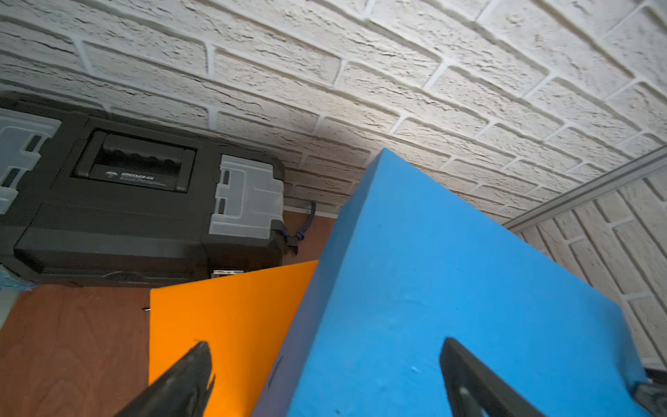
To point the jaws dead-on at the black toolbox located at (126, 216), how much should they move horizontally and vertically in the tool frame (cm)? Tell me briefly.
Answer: Shift 25.3cm to the left and 4.7cm down.
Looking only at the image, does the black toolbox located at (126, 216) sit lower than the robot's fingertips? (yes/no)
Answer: No.
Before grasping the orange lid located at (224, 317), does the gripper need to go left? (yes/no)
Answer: Yes
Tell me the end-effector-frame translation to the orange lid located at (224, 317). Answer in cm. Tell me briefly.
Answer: Shift 10.1cm to the left, 9.7cm down and 9.6cm forward.
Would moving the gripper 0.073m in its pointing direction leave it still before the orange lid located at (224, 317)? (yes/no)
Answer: Yes
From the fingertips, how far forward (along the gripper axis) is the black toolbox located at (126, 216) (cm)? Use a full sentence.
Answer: Only counting the approach direction, the black toolbox located at (126, 216) is forward of the fingertip plane by 19.7cm.
